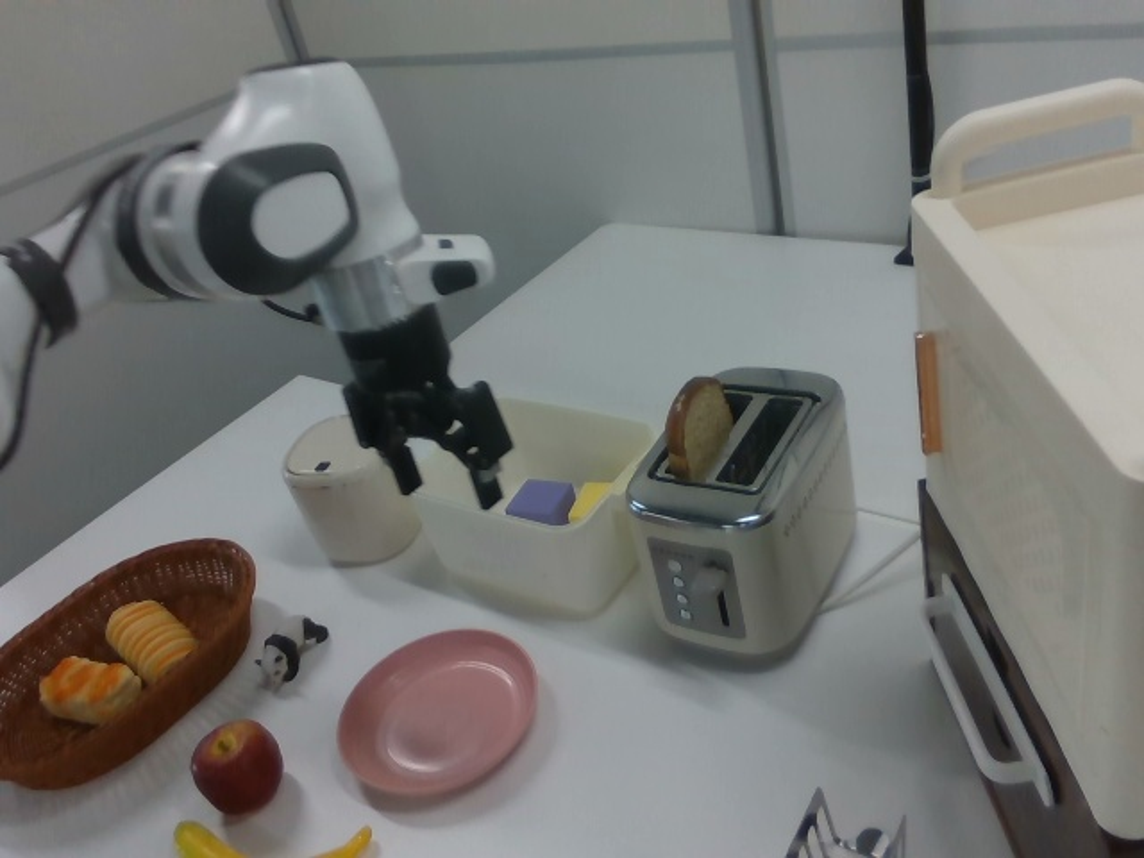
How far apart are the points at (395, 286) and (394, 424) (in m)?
0.129
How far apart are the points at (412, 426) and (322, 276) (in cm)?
14.4
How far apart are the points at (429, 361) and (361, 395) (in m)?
0.100
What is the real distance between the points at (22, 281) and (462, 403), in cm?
29.1
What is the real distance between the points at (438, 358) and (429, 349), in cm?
1.2
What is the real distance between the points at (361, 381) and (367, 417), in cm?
8.2
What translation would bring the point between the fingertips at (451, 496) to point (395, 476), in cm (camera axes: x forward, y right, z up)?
1.1, -4.6, 1.5
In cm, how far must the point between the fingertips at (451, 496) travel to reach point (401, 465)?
5.0
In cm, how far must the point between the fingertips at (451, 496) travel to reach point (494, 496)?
5.8
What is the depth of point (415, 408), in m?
0.811
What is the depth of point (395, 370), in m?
0.781
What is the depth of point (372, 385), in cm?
79.1
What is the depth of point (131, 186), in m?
0.687
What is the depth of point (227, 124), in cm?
67.7
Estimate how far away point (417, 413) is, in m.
0.809
